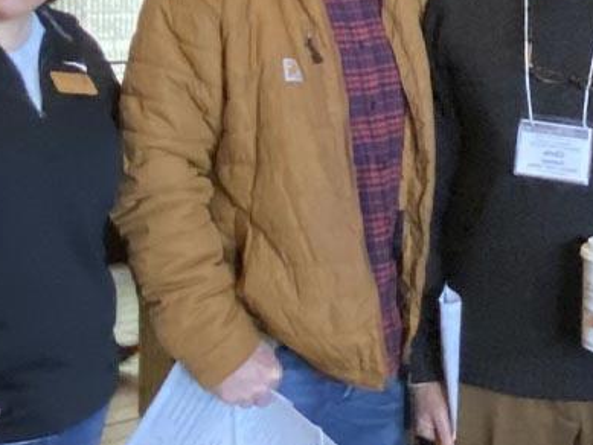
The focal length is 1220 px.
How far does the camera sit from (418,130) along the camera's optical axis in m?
1.80

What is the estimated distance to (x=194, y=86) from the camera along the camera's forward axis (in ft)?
5.67

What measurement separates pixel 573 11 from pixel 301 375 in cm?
68

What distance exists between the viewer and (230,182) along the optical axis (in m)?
1.76

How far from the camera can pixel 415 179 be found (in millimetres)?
1810

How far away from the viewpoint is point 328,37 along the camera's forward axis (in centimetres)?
175

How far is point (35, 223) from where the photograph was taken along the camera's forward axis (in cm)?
158

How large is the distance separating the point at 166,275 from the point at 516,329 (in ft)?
1.73

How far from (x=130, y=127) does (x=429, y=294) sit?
1.74 ft

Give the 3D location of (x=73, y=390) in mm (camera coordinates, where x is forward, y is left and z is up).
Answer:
(1651, 286, -219)

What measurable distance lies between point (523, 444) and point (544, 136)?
482mm

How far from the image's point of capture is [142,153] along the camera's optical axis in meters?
1.71

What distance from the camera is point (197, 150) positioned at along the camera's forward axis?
1.74 metres

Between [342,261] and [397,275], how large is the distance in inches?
5.6

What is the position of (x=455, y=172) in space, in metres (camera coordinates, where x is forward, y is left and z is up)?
(1.92, -0.25, 0.08)

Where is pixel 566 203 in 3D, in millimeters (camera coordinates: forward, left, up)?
(1766, -399, 28)

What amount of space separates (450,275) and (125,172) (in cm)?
53

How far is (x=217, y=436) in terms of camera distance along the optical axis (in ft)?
5.93
